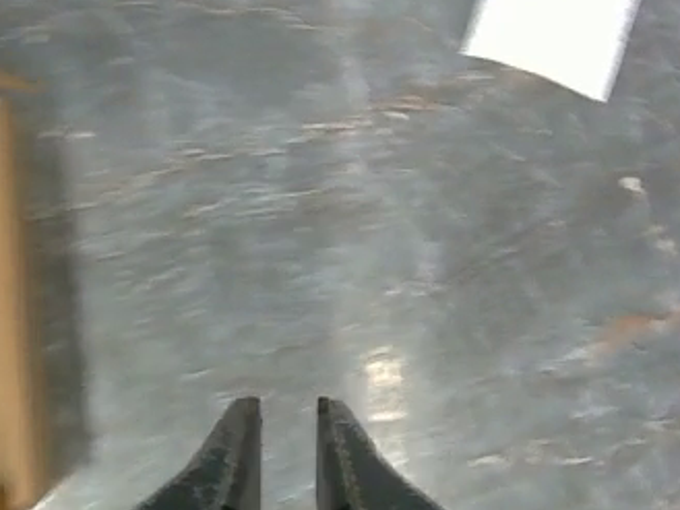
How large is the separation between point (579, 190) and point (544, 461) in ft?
0.314

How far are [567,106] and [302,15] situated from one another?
97 millimetres

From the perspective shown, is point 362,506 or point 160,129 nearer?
point 362,506

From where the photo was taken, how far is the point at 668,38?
291mm

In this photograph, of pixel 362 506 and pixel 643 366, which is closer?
pixel 362 506

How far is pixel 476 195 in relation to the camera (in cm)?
28.6

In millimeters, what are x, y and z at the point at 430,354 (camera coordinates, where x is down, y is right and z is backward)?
(35, 32, -283)

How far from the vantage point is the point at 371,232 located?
0.930ft

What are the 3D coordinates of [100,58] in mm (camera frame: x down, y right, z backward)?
(-68, -83, -281)

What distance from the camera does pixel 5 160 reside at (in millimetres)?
277

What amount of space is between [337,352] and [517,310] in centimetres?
6.4

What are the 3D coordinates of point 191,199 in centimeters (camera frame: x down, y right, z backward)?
(-1.9, -5.2, -28.1)

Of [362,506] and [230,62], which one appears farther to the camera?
[230,62]

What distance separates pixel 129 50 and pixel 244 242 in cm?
7.7

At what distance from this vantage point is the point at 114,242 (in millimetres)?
279

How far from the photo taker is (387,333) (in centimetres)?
28.3

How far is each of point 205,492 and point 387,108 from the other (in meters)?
0.206

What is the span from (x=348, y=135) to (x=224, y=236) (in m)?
0.055

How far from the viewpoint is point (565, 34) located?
0.289m

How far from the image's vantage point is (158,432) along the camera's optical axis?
0.911ft

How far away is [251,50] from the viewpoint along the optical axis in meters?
0.283
